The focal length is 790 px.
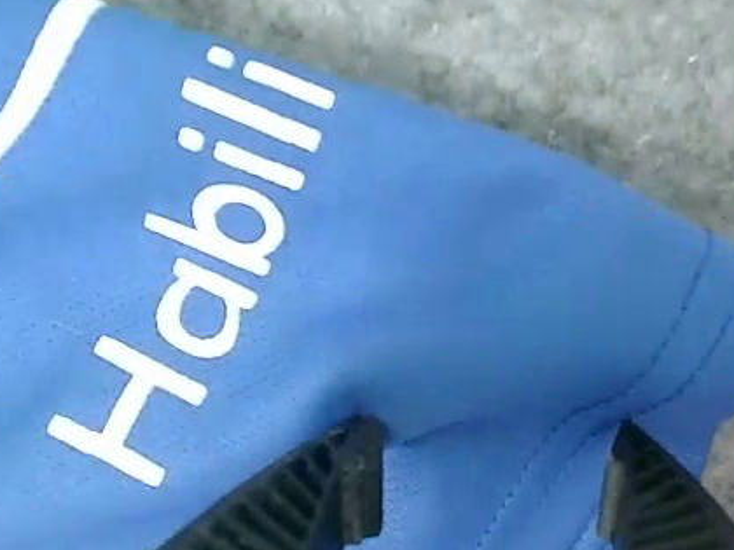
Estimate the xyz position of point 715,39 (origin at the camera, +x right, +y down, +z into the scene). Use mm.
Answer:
(54, -36, 119)

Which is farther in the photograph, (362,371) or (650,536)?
(362,371)

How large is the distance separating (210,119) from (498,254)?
46 mm

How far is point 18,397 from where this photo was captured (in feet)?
0.416

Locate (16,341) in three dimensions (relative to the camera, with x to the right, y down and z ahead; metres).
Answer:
(-0.053, 0.010, 0.125)

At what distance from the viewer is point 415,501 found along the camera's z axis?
133 millimetres

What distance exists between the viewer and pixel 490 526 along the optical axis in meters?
0.134

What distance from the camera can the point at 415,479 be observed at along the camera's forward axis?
0.132 m

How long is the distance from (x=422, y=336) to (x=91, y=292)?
0.050 metres

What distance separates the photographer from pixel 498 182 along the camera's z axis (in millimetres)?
109

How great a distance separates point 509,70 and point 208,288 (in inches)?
2.26

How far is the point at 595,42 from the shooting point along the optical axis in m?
0.121

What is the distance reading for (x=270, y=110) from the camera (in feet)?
0.384

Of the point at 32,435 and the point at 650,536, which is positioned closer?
the point at 650,536

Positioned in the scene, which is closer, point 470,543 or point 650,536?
point 650,536

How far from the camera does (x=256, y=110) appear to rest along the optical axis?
117mm

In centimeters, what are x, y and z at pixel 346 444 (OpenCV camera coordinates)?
(-0.3, 2.6, 11.9)

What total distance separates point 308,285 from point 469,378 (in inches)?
1.13

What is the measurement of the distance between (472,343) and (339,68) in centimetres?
4.7

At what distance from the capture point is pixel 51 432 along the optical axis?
128mm
